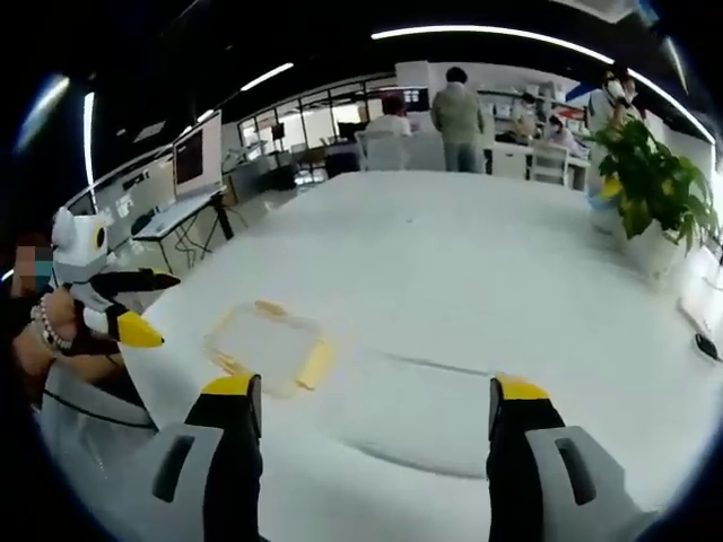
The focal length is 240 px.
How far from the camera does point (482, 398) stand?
0.635 ft

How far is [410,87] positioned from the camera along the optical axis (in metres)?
2.617

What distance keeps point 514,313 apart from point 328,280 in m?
0.286

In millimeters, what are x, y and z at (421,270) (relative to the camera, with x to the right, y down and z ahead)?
(83, -7, 380)

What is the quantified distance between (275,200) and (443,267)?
4.290 metres

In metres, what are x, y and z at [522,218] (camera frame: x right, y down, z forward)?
(0.386, -0.143, 0.510)

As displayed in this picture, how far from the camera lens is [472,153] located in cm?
202.3

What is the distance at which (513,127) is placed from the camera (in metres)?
3.510

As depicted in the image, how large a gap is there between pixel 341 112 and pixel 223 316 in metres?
5.470

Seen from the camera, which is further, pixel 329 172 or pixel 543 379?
pixel 329 172

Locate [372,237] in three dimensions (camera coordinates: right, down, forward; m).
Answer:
(0.003, -0.077, 0.496)

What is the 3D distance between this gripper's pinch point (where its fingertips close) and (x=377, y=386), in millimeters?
113

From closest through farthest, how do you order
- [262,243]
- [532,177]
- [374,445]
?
[374,445] → [262,243] → [532,177]

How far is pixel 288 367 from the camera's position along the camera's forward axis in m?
0.253

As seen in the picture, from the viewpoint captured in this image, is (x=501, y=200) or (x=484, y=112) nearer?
(x=501, y=200)

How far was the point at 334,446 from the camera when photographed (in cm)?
17.4

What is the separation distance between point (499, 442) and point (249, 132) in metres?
6.653

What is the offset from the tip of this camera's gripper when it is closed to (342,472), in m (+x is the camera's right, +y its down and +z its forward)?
(-0.035, 0.114, 0.024)

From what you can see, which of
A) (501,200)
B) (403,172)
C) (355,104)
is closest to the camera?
(501,200)

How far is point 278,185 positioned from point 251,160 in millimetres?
923

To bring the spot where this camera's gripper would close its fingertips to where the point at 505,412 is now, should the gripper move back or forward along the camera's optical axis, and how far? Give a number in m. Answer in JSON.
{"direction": "back", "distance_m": 0.057}

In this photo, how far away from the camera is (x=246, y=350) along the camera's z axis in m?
0.277

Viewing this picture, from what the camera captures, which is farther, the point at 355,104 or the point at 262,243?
the point at 355,104

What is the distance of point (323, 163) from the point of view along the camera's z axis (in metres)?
4.466

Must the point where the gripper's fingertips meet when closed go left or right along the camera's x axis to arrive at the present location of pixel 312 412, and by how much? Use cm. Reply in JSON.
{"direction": "left", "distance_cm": 6.9}

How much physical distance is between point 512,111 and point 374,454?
5746 mm

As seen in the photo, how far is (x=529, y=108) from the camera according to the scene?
3.112 meters
